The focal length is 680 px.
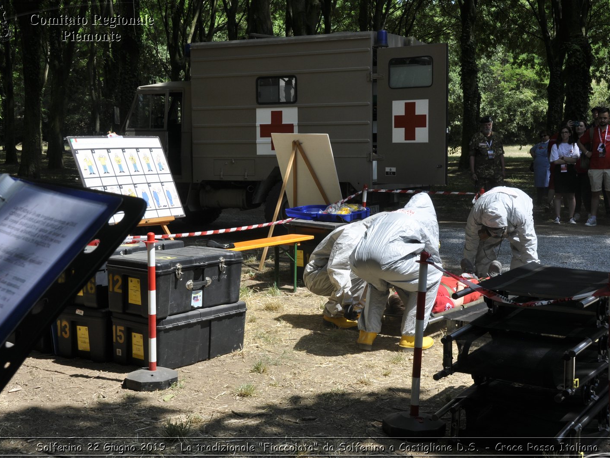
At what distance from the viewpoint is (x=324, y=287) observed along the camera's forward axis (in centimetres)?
642

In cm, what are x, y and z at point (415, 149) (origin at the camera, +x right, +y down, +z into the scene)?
(162, -117, 986)

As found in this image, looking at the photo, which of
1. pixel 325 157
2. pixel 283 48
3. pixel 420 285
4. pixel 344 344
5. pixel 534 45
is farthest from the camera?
pixel 534 45

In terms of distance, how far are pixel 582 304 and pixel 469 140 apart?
61.8ft

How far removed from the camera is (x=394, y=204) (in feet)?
35.2

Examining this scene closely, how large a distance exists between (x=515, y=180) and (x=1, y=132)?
41214 mm

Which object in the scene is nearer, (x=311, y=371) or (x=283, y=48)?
(x=311, y=371)

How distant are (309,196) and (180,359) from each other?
452cm

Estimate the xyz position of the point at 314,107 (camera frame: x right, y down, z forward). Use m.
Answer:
(0.14, -1.87, 10.40)

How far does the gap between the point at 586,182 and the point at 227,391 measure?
31.0 feet

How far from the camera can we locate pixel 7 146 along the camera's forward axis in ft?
93.4

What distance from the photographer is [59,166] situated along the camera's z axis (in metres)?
26.0

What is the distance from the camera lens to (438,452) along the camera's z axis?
3.80 meters

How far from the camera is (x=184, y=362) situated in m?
5.27

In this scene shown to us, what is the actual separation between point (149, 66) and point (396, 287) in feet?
74.3

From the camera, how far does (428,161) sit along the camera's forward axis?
9.84 meters

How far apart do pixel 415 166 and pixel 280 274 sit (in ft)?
8.93

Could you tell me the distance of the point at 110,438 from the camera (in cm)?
393

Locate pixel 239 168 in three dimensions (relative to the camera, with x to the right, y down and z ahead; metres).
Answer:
(-1.09, -1.01, 11.25)

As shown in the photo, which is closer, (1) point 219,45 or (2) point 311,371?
(2) point 311,371

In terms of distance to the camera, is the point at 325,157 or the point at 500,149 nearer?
the point at 325,157

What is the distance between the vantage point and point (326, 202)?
9.35 metres

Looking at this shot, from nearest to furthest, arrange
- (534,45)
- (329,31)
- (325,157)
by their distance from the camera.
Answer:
(325,157) < (329,31) < (534,45)
